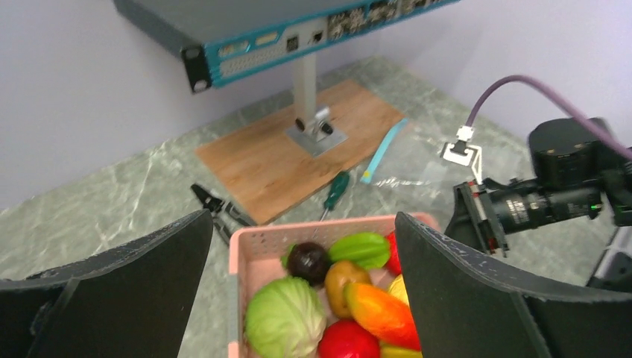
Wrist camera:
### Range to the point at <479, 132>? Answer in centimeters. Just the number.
75.4

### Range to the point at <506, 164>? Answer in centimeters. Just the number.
68.9

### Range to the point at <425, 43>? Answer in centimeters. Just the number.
83.7

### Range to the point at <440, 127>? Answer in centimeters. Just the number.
75.5

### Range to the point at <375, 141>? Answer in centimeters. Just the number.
68.4

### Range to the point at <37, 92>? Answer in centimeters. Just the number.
45.8

